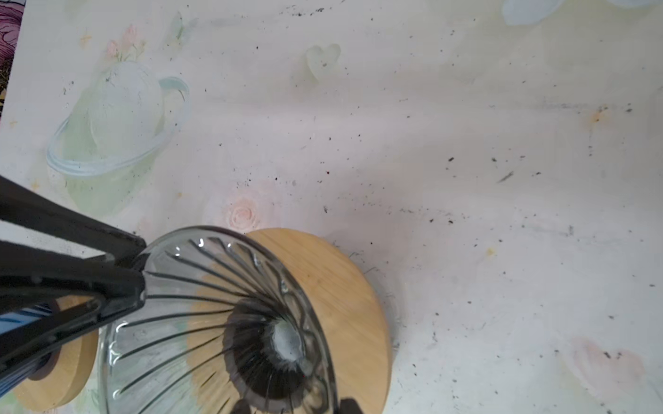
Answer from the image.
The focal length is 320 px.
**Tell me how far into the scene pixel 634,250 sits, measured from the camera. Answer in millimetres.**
That's 214mm.

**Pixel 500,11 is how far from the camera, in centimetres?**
It's 26.4cm away.

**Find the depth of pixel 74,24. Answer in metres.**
Looks like 0.457m.

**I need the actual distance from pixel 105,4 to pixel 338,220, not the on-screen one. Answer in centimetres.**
About 46.0cm apart.

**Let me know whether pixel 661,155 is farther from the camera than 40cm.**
nope

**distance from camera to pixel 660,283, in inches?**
That's 8.2in.

